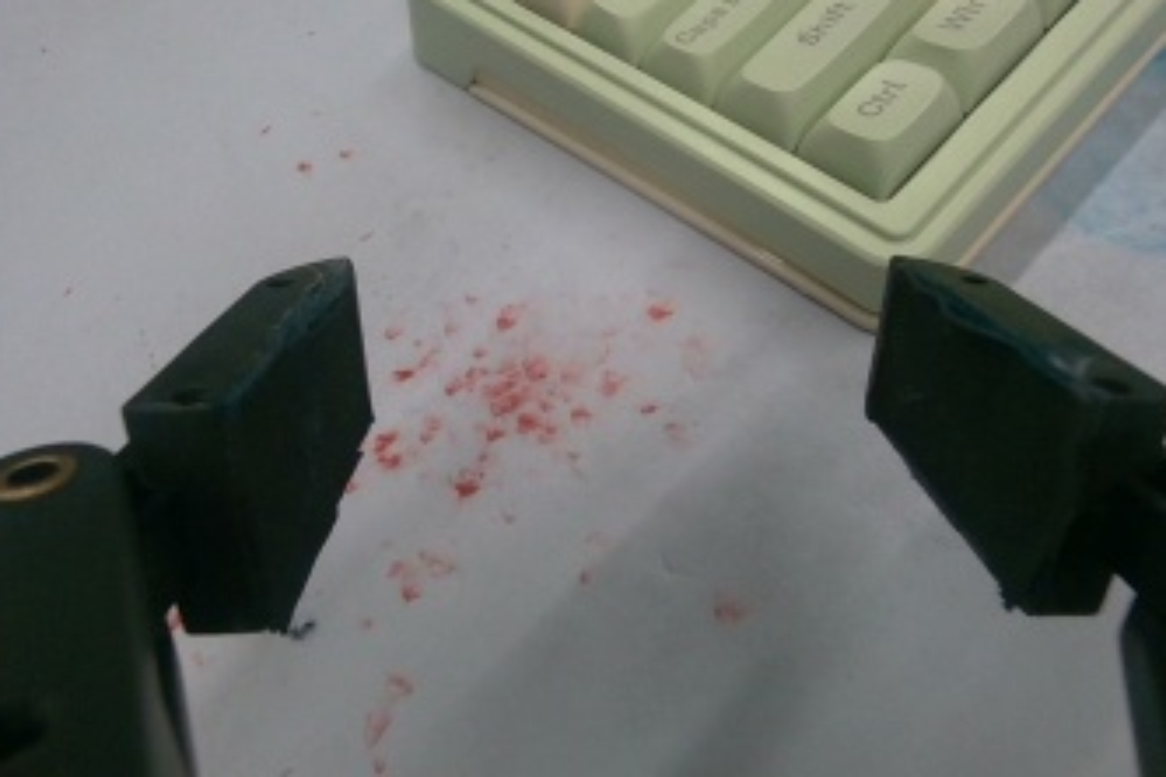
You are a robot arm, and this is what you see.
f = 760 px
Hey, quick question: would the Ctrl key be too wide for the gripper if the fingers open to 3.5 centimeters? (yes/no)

No

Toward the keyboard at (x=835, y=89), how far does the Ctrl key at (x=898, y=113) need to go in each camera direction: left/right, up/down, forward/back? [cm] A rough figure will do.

1 centimeter to the left, 1 centimeter up, 1 centimeter forward

